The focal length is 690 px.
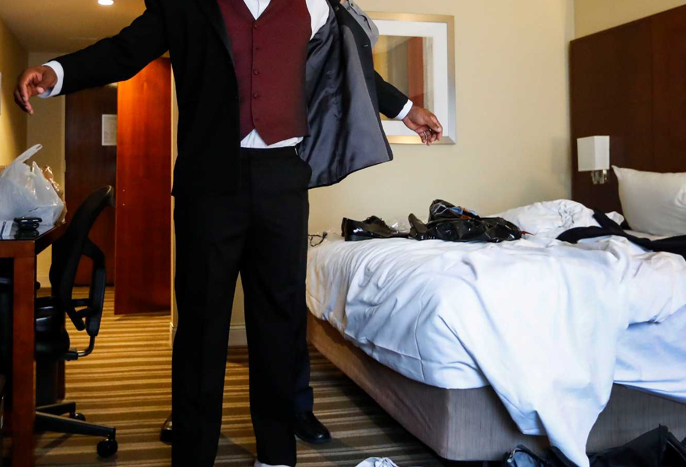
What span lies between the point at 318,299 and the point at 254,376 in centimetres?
99

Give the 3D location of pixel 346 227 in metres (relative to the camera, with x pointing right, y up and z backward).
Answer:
(0.01, 0.03, -3.20)

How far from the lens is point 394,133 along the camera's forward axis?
4454mm

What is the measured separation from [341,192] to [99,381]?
6.24 feet

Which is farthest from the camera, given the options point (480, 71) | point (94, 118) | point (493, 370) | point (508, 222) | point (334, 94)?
point (94, 118)

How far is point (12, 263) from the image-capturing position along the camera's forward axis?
7.34 feet

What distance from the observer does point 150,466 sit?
2199 millimetres

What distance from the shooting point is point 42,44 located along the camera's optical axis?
605 cm

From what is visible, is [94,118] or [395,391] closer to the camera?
[395,391]

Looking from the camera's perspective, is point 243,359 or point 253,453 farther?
point 243,359

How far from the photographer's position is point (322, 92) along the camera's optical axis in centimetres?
210

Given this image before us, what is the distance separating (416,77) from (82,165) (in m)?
3.66

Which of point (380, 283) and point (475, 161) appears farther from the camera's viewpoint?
point (475, 161)

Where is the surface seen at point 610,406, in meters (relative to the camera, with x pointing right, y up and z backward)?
(0.73, -0.47, -2.00)

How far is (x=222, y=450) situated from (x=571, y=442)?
114 centimetres

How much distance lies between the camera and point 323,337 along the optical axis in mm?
3130

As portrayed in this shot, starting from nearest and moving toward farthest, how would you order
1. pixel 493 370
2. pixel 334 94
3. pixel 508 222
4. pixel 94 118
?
pixel 493 370, pixel 334 94, pixel 508 222, pixel 94 118

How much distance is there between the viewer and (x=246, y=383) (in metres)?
3.26

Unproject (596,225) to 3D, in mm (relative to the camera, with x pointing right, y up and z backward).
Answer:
(1074, 37, -3059)

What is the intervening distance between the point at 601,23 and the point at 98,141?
4.55 metres

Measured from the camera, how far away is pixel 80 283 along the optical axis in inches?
258

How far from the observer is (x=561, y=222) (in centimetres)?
328

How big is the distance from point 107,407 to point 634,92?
3.42m
